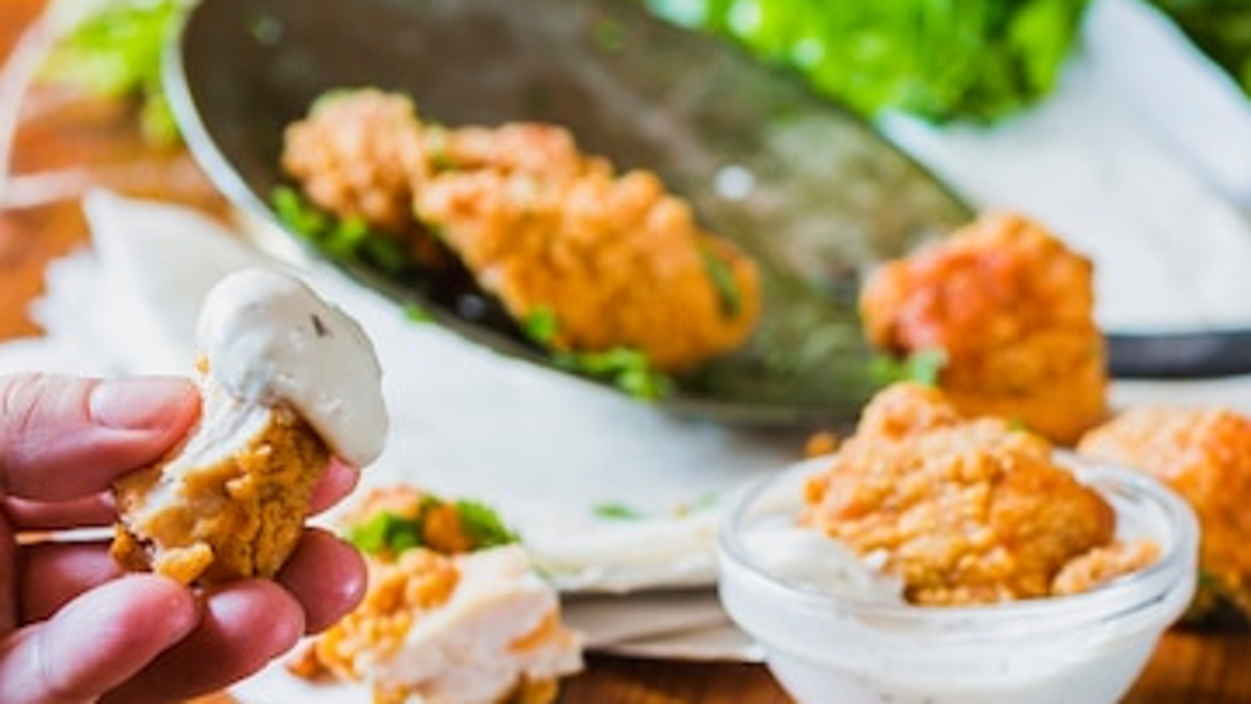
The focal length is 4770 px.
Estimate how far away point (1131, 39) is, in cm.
104.2
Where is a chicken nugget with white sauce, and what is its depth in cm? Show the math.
Location: (965, 504)
Edge pixels: (829, 466), (1141, 563)
Size in the image = √((1141 - 829)² + (563 - 466)²) = 327 px
Actual size ≈ 5.5 cm
Distance from the camera = focal length × actual size / size in the image = 4770 × 5.5 / 327 = 80.2 cm
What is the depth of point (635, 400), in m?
0.903
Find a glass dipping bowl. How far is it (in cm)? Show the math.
Location: (951, 646)
Edge pixels: (729, 615), (1162, 632)
Size in the image = √((1162 - 729)² + (632 - 615)²) = 433 px
Actual size ≈ 7.1 cm
Distance from the camera = focal length × actual size / size in the image = 4770 × 7.1 / 433 = 78.2 cm
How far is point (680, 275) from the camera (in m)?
0.895
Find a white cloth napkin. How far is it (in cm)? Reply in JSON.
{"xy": [1072, 171], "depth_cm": 101.7}
